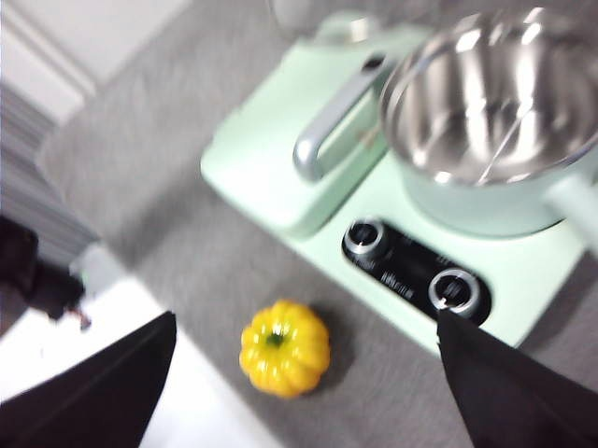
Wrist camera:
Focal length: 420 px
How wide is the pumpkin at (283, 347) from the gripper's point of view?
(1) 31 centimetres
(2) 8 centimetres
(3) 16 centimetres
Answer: 2
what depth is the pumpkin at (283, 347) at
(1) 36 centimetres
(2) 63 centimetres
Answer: 1
